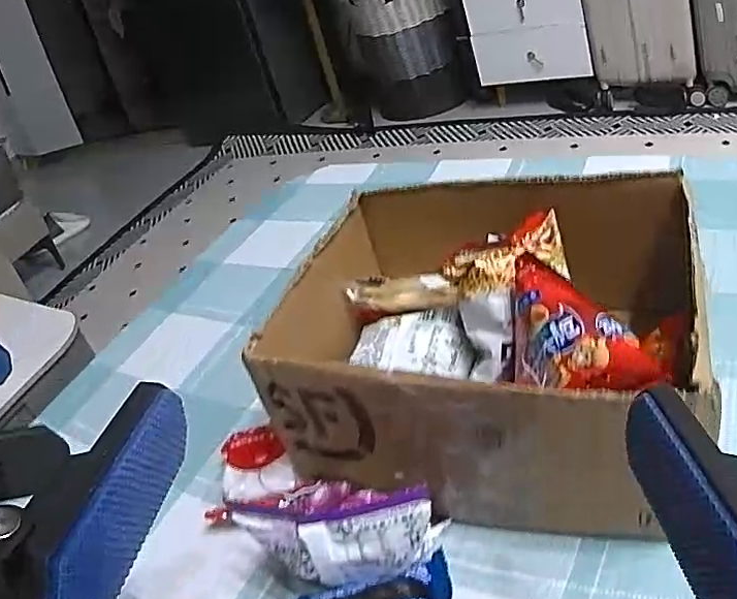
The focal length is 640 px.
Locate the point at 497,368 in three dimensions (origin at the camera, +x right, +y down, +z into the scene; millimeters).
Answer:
(64, 35, 314)

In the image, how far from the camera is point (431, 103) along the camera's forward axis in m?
2.12

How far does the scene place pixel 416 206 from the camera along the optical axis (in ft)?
1.27

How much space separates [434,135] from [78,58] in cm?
206.6

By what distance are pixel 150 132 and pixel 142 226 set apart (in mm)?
1147

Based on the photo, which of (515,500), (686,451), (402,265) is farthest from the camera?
(402,265)

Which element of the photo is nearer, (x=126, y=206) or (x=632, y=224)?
(x=632, y=224)

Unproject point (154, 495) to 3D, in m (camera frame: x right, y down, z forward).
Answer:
(-0.039, 0.036, 0.107)

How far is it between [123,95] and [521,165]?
2786 mm

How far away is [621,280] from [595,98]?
1687mm

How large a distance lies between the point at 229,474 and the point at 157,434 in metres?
0.26

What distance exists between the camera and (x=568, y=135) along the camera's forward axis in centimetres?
172.3

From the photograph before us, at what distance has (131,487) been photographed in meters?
0.10

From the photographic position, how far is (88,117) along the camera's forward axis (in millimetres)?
3107

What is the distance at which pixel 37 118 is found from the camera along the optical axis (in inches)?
128.44

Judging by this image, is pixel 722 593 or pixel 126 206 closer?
pixel 722 593

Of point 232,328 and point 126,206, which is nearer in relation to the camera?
point 232,328

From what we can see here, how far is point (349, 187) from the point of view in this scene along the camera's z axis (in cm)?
68.5

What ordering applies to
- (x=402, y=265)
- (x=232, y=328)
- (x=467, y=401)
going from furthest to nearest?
(x=232, y=328) > (x=402, y=265) > (x=467, y=401)

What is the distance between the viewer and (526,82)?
2.00 meters

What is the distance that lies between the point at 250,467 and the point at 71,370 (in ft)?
1.79

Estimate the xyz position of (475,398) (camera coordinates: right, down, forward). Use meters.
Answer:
(0.040, 0.038, 0.237)

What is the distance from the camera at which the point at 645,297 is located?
360 millimetres
